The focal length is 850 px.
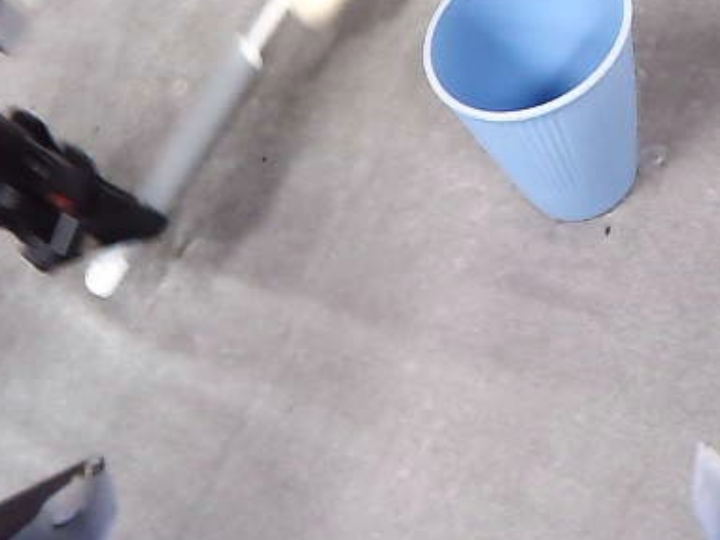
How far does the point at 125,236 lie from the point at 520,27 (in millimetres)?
241

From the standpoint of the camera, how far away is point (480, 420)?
15.20 inches

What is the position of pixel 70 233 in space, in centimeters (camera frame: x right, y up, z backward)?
(-14.7, 1.8, -44.8)

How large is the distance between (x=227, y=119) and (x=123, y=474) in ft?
0.708

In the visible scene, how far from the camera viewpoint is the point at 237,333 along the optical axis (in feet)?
1.537

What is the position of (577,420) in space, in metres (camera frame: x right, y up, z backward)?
(0.095, -0.066, -0.367)

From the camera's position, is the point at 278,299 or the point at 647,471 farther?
the point at 278,299

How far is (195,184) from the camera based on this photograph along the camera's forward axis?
52.9 centimetres

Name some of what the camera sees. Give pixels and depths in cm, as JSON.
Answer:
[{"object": "cup", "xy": [535, 78], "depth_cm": 40.1}, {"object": "brush", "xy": [225, 78], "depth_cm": 51.9}]

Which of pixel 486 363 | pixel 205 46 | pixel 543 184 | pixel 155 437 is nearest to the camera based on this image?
pixel 543 184

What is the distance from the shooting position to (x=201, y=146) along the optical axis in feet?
1.693

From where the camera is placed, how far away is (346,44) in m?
0.524

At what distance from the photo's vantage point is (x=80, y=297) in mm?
530

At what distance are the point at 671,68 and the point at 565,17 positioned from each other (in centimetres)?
8.4

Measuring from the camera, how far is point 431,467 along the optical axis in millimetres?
387

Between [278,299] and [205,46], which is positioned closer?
[278,299]

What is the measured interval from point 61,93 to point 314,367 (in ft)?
1.026

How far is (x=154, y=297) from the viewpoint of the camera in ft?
1.655
